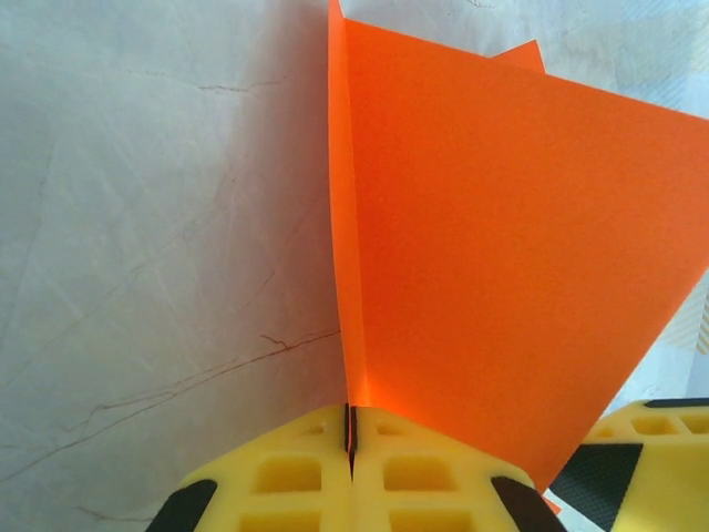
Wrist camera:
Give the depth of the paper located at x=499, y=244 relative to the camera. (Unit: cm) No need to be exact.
10
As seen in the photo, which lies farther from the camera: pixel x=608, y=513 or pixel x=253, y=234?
pixel x=608, y=513
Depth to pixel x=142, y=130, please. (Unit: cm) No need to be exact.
7
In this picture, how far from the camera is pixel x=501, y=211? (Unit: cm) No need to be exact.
10
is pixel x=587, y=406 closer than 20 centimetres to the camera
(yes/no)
Yes
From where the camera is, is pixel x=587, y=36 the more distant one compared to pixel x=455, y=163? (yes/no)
Yes
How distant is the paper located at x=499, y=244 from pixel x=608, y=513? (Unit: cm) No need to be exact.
9
